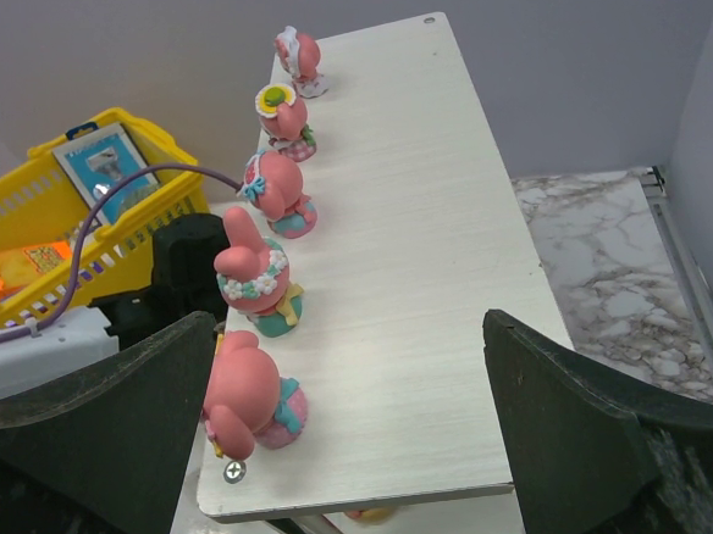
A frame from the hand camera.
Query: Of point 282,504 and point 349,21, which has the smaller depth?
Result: Point 282,504
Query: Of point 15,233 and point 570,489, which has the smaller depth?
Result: Point 570,489
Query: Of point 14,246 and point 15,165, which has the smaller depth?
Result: Point 14,246
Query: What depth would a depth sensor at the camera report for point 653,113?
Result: 0.725 metres
